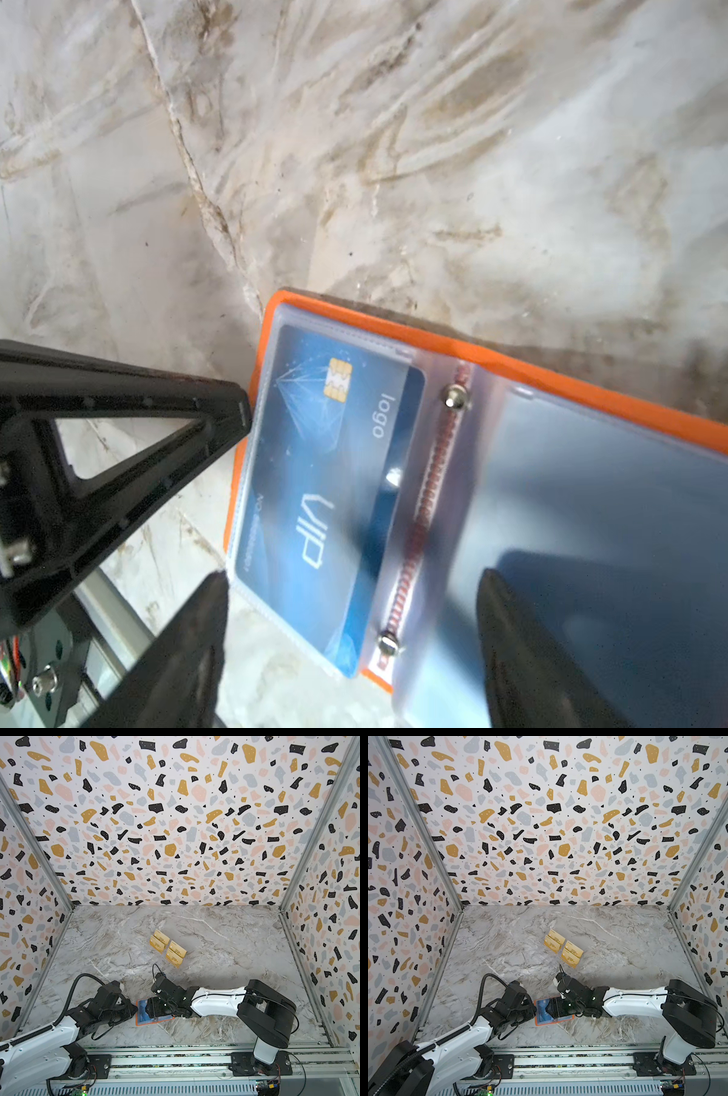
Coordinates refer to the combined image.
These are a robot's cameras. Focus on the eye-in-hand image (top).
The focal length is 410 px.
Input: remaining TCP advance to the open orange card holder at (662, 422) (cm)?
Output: roughly 0.9 centimetres
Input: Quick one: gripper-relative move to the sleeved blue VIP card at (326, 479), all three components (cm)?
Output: 0.7 centimetres to the left, then 0.3 centimetres up, then 3.2 centimetres forward
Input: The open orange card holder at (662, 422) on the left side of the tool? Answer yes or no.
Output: no
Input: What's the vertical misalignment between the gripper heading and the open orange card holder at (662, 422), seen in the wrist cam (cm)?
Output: 3.8 centimetres up
